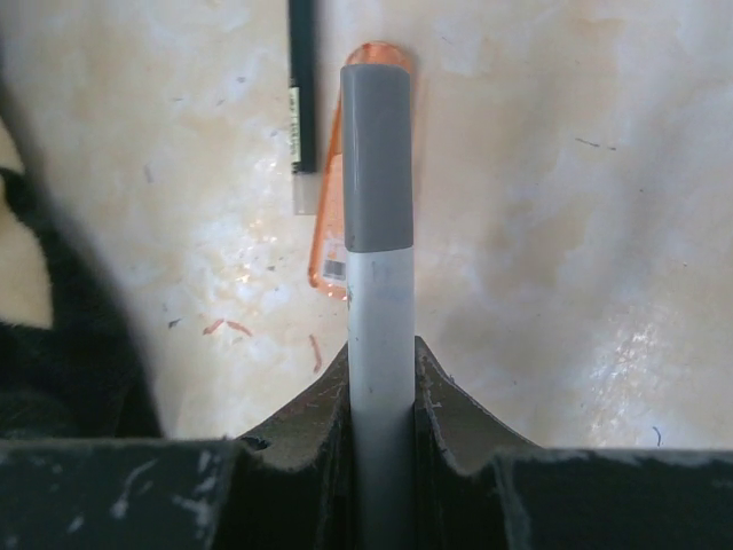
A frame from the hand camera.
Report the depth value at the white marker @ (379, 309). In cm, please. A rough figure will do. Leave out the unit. 9
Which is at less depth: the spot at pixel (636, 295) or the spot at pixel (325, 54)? spot at pixel (636, 295)
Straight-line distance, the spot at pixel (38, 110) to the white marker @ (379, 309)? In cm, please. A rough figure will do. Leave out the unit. 21
